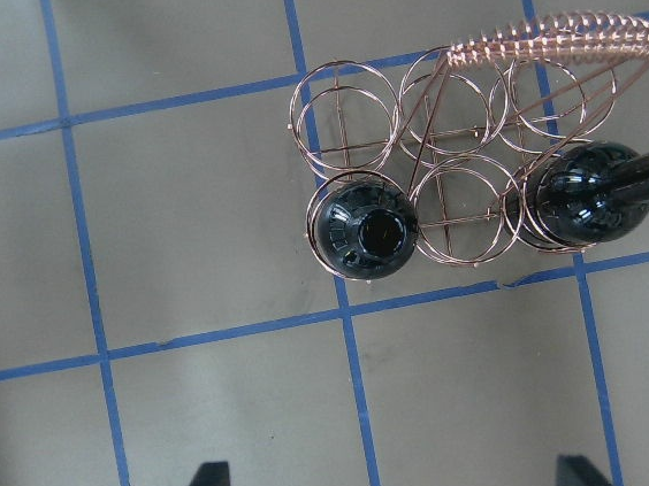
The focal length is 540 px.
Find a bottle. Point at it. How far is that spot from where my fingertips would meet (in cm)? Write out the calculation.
Where the fingertips would meet: pixel (389, 465), depth ≈ 16.0 cm
Bottle: pixel (592, 193), depth ≈ 35.7 cm
Forward = object depth - fingertip depth = 35.7 - 16.0 = 19.7 cm
Right of the fingertips ≈ 15.0 cm
Down from the fingertips ≈ -11.1 cm
Distance = √(forward² + right² + down²) = √(19.7² + 15.0² + (-11.1)²) = 27.1 cm
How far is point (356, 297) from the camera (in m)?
0.533
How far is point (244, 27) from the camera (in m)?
0.536
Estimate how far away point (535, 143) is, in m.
0.534
